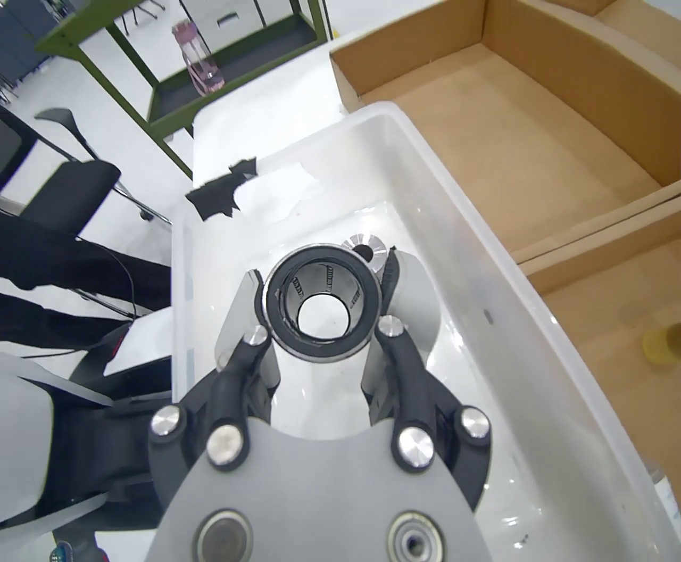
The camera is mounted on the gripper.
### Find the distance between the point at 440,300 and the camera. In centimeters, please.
21.0 centimeters

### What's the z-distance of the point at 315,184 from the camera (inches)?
8.9 inches

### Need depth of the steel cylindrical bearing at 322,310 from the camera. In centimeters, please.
24.1 centimeters

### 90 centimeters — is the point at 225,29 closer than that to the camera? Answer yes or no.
No

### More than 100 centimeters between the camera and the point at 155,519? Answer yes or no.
No

